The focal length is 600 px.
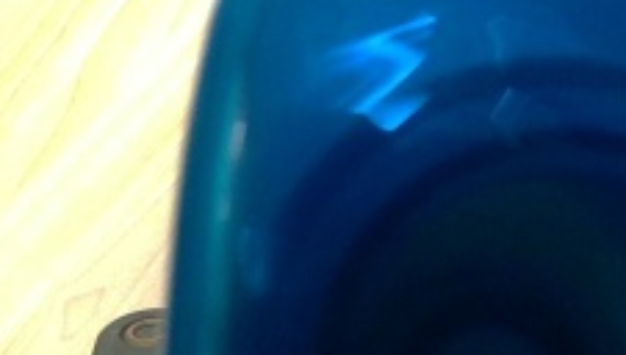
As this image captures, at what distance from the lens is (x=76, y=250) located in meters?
0.213

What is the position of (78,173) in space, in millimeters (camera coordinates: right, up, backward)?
(-83, 1, -220)

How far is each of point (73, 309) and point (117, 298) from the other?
0.016 m

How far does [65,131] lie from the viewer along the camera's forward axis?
8.84 inches

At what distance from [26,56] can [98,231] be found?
0.245ft

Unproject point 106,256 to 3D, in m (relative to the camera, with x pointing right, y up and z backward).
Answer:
(-0.071, -0.028, -0.211)

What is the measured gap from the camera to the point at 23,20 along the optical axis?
0.780ft

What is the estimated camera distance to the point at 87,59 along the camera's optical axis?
9.07 inches

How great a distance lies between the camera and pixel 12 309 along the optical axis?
21.1 cm

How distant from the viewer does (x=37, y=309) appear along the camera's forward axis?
0.210 metres

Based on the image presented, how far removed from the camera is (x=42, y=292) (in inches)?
8.30

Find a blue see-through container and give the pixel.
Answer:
(530,226)

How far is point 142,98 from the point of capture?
224mm
